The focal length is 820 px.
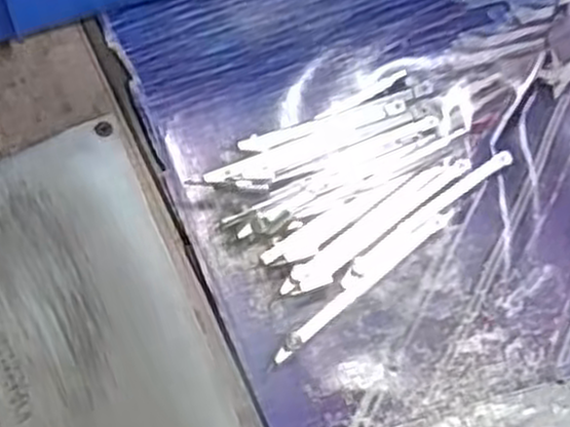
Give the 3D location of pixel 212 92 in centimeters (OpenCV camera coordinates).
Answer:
(-3.2, -5.1, 36.0)

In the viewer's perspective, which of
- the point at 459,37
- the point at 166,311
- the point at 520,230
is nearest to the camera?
the point at 166,311

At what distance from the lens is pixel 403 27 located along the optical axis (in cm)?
38.3

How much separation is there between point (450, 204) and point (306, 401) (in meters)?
0.101

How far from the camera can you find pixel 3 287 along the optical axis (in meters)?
0.303

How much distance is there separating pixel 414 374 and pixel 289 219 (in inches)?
3.04

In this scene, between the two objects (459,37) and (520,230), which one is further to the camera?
(459,37)

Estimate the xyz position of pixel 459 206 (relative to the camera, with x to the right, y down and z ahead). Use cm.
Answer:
(6.9, -0.2, 34.4)

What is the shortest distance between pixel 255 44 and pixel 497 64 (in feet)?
0.343

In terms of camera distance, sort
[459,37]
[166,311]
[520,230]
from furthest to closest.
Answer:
[459,37], [520,230], [166,311]

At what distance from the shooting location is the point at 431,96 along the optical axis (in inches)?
14.46

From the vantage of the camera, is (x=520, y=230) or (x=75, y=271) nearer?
(x=75, y=271)

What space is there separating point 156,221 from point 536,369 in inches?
6.20

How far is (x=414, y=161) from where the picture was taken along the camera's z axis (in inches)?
13.74

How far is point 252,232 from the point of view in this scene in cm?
32.7

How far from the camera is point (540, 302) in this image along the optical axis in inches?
13.02

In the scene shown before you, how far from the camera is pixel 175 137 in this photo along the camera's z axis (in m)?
0.346

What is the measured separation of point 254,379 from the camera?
1.000 feet

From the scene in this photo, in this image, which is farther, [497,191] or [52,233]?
[497,191]

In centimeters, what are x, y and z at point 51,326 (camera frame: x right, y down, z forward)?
(-8.7, 4.2, 29.9)

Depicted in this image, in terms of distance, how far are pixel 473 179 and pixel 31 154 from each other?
0.180m

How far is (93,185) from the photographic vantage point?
32.7cm

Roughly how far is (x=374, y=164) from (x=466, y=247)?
50mm
